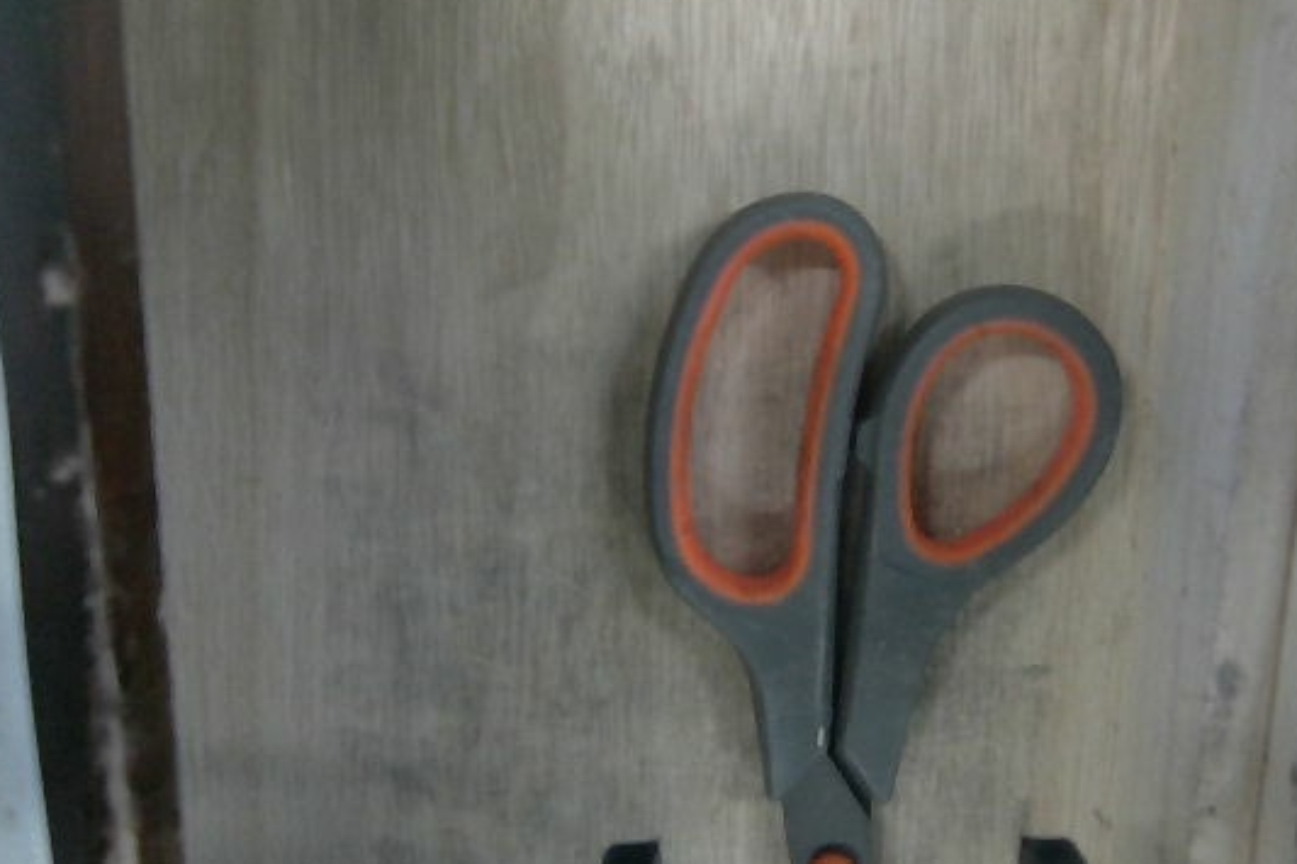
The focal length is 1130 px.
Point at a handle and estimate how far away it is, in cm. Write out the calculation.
Pixel: (775, 609)
Endpoints: (649, 476), (834, 499)
Size in pixels = √((834 - 649)² + (499 - 476)²) = 186 px
Actual size ≈ 3.2 cm
Depth = focal length · actual size / size in pixels = 1130 · 3.2 / 186 = 19.4 cm
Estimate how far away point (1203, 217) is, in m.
0.18
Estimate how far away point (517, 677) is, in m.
0.20
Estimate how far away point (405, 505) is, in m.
0.20
